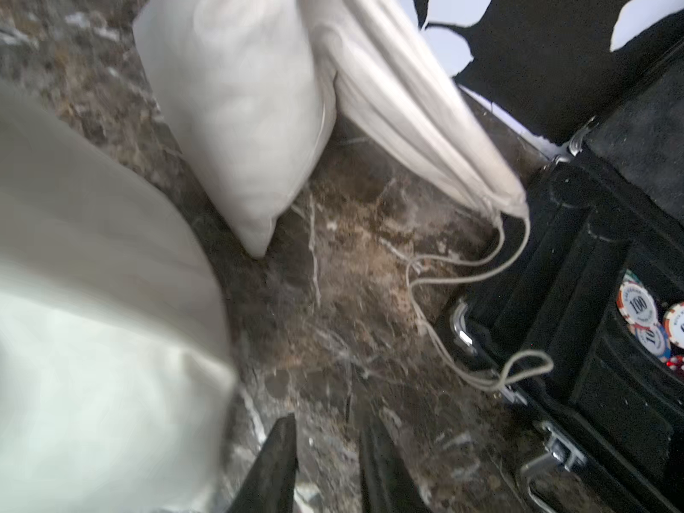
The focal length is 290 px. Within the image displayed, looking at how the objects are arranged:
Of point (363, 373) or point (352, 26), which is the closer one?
point (352, 26)

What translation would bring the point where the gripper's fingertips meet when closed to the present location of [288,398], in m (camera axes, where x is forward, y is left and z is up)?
(0.089, 0.030, -0.033)

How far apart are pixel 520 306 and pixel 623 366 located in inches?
3.68

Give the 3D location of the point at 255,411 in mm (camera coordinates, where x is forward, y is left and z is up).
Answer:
(175, 55, -91)

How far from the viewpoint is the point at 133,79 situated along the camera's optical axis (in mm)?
234

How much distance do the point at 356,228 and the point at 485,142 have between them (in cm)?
10.5

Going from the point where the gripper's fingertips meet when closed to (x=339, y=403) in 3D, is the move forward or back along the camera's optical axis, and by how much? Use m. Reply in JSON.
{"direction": "forward", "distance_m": 0.096}

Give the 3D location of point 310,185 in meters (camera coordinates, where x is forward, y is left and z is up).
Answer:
(0.241, 0.027, 0.055)

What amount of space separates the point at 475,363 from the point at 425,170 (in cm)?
12.8

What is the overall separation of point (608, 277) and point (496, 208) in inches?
5.93

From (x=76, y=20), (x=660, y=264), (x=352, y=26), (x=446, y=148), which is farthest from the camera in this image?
(x=660, y=264)

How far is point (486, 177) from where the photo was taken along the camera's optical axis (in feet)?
0.583

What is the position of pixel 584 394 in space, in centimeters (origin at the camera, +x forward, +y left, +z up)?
(23.0, -18.5, -9.9)

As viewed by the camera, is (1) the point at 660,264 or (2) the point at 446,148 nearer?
(2) the point at 446,148

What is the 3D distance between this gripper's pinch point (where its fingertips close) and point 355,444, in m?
0.109

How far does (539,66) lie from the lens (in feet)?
1.029

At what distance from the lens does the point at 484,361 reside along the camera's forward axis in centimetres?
19.1

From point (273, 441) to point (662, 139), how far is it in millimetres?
351

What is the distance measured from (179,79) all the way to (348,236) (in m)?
0.144

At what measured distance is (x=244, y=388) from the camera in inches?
7.00

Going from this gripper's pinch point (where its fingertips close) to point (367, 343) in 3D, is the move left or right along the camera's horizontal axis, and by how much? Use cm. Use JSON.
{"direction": "right", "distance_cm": 2.3}

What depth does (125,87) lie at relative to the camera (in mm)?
229

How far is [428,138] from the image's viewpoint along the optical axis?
0.181 metres

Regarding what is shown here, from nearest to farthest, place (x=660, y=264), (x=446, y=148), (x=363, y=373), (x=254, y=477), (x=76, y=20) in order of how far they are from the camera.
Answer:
(x=254, y=477) → (x=446, y=148) → (x=363, y=373) → (x=76, y=20) → (x=660, y=264)

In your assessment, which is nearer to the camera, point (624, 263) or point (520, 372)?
point (520, 372)

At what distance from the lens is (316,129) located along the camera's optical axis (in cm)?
17.8

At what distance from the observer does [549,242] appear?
0.263 meters
